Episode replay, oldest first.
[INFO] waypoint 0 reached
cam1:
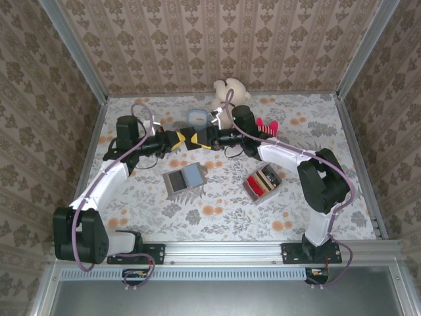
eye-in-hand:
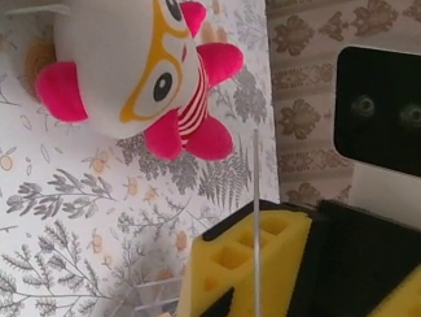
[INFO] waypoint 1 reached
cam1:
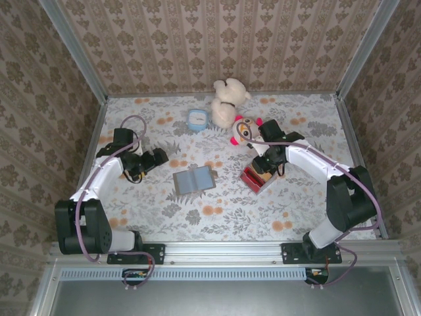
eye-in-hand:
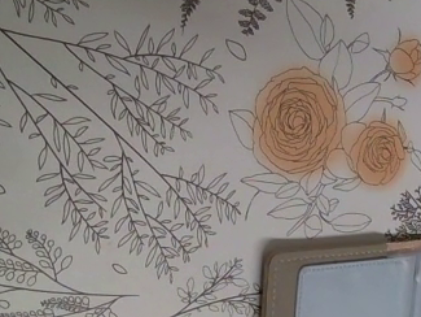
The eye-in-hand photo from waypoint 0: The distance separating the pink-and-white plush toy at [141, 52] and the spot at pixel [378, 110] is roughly 8.2 inches.
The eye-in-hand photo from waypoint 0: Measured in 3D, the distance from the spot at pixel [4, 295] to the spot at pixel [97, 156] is 5.4 inches.
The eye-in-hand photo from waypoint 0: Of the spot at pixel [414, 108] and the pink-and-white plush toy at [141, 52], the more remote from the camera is the pink-and-white plush toy at [141, 52].
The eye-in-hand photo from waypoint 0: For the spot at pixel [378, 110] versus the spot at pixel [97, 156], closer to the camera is the spot at pixel [378, 110].
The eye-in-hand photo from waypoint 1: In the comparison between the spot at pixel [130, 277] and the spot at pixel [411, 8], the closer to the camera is the spot at pixel [130, 277].
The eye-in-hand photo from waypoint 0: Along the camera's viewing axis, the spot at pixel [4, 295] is 12.4 inches out.
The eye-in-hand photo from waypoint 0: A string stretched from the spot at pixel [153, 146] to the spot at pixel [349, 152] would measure 10.1 inches.
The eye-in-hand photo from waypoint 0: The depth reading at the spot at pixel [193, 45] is 15.6 inches.
